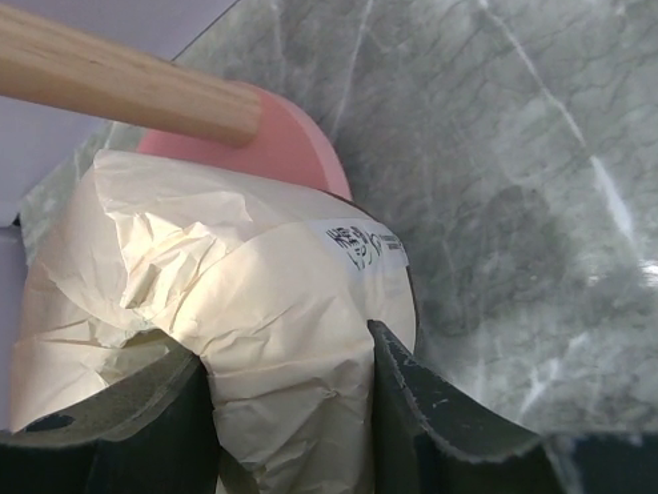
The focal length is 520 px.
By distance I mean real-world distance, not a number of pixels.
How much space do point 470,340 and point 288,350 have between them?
0.440 ft

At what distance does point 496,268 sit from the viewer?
0.710ft

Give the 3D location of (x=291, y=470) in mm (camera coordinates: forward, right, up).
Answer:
(110, -8, -48)

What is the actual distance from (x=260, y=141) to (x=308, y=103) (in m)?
0.038

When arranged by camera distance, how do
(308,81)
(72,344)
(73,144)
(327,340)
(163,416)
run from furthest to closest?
(73,144) > (308,81) > (72,344) > (327,340) > (163,416)

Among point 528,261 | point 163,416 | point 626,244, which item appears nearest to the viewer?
point 163,416

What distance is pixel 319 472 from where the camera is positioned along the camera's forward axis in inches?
4.40

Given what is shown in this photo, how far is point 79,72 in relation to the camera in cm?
18.5

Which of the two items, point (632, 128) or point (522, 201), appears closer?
point (632, 128)

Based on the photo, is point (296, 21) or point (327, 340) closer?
point (327, 340)

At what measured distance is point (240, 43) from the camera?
31.0cm

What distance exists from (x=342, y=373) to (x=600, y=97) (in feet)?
0.501

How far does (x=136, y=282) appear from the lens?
11.6cm

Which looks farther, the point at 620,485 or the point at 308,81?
the point at 308,81

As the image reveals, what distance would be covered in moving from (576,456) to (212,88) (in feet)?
0.751

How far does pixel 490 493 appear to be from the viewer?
0.141 feet

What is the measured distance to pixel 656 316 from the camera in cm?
18.2

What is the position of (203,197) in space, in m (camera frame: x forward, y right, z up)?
(0.125, -0.030, 0.012)

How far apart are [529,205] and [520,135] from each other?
0.029 m

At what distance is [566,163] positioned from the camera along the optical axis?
0.659 ft

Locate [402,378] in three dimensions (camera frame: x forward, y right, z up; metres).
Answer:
(0.097, 0.014, -0.025)

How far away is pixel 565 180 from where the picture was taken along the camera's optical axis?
201 mm

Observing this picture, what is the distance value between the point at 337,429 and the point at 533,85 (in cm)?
16.3
